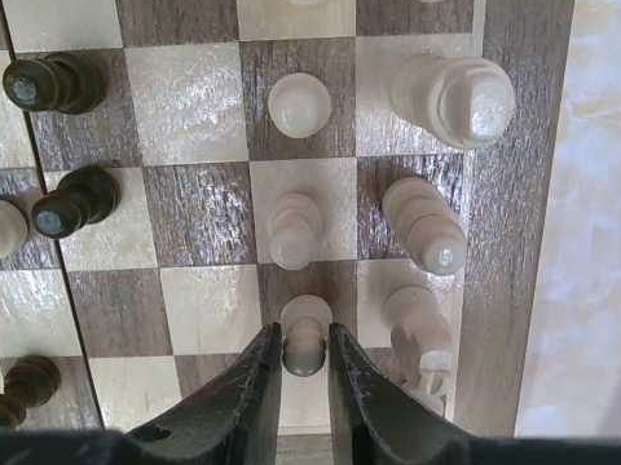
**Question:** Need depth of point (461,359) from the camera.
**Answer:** 16.3 cm.

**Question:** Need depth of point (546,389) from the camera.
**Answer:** 19.5 cm.

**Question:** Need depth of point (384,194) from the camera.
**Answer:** 14.6 cm.

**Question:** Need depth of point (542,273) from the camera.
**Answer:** 17.9 cm.

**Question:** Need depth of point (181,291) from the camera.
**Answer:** 15.5 cm.

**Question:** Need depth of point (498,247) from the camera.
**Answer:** 15.1 cm.

